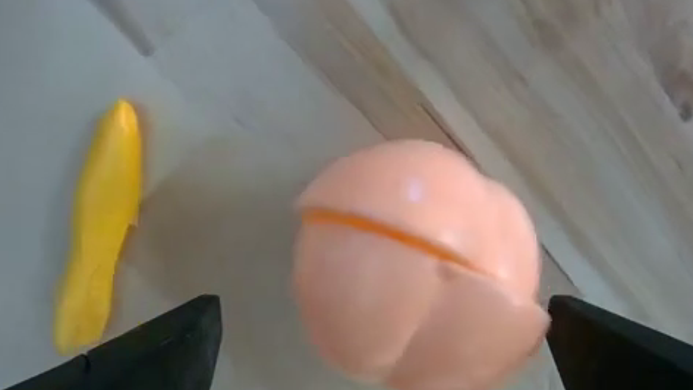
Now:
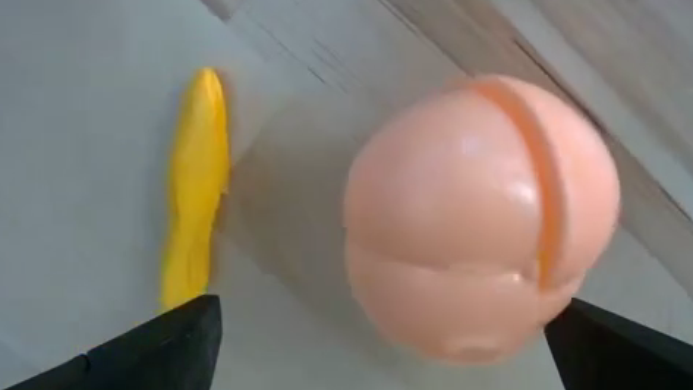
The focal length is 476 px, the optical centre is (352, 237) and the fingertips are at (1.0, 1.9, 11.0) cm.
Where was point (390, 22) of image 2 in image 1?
[310, 78]
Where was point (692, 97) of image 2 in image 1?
[572, 173]
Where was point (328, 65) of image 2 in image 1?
[249, 110]
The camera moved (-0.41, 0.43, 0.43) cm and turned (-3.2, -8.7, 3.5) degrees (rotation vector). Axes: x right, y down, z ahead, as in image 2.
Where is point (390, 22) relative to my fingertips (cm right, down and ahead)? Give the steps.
Same point in image 1: (310, 78)
Lens distortion: small
With the camera's turn undone = (310, 78) rotated by (3.2, 8.7, -3.5) degrees = (372, 49)
Parallax in y = 49 - 22 = 27 px
Pixels from centre = 49 - 237 = -188 px
Depth = (focal length · move down - pixels from centre · move ahead) / parallax = (476 · 0.43 - (-188) · 0.43) / 27 = (204.68 - (-80.84)) / 27 = 285.52 / 27 = 10.6 cm
Right of the camera = (x - centre x) · depth / focal length = (390 - 352) · 10.6 / 476 = 0.8 cm
Down from the camera = (y - centre y) · depth / focal length = (22 - 237) · 10.6 / 476 = -4.8 cm
Offset = (right, down, depth) - fingertips = (0.8, -4.8, 10.6) - (1.0, 1.9, 11.0) = (-0.2, -6.7, -0.4) cm
Between the fingers? no
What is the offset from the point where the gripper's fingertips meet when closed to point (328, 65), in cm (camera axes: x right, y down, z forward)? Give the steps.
Same point in image 1: (249, 110)
Lens distortion: small
With the camera's turn undone = (249, 110) rotated by (3.2, 8.7, -3.5) degrees = (313, 89)
Parallax in y = 89 - 65 = 24 px
Pixels from centre = 89 - 237 = -148 px
Depth = (focal length · move down - pixels from centre · move ahead) / parallax = (476 · 0.43 - (-148) · 0.43) / 24 = (204.68 - (-63.64)) / 24 = 268.32 / 24 = 11.2 cm
Right of the camera = (x - centre x) · depth / focal length = (328 - 352) · 11.2 / 476 = -0.6 cm
Down from the camera = (y - centre y) · depth / focal length = (65 - 237) · 11.2 / 476 = -4.0 cm
Offset = (right, down, depth) - fingertips = (-0.6, -4.0, 11.2) - (1.0, 1.9, 11.0) = (-1.6, -5.9, 0.2) cm
Between the fingers? no
